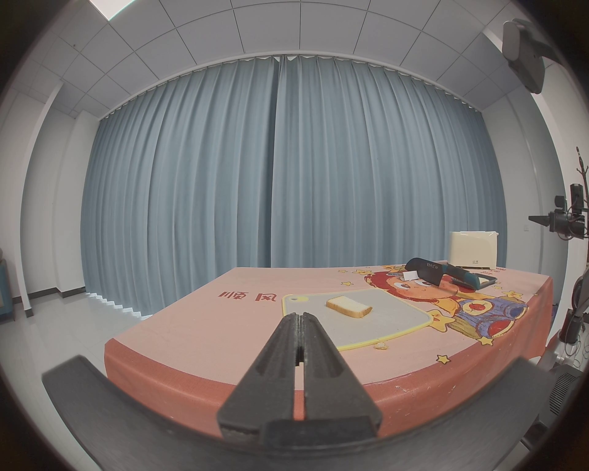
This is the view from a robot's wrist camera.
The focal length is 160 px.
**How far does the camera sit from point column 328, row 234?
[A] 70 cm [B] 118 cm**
[B]

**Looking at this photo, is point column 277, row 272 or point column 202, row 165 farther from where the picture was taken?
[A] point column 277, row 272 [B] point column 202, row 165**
[B]

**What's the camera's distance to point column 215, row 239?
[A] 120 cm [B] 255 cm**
[A]

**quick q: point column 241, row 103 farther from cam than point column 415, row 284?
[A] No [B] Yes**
[B]

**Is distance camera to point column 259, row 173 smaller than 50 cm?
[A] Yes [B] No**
[B]

